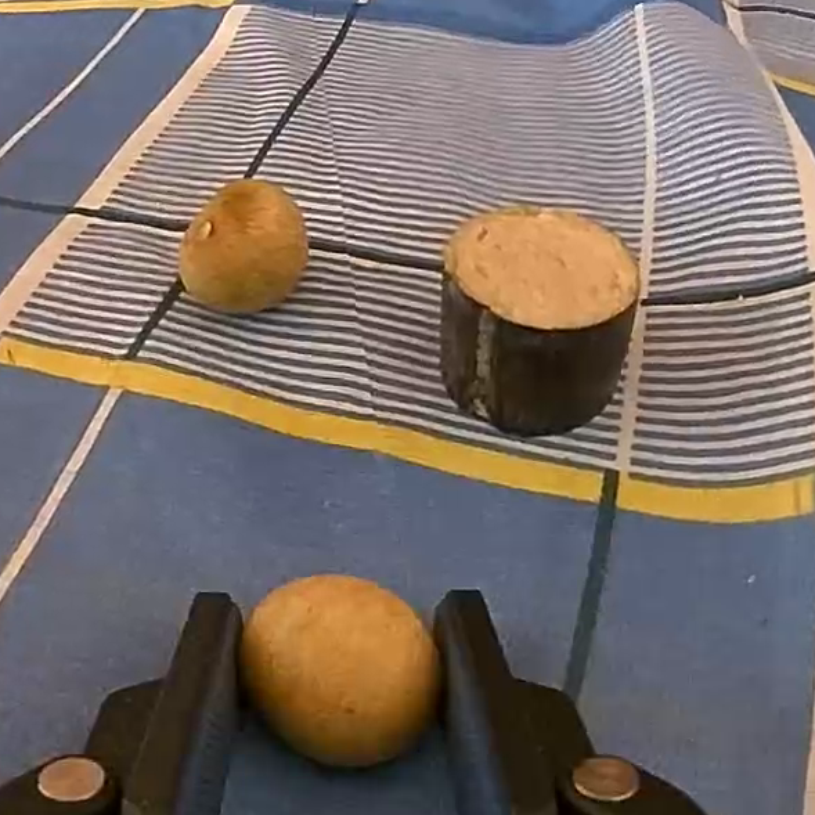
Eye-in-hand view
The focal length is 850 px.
To pick up the small tan fruit near (244, 253), how wide is it across?
(A) 1.2 cm
(B) 0.5 cm
(C) 2.4 cm
(D) 0.3 cm

(C) 2.4 cm

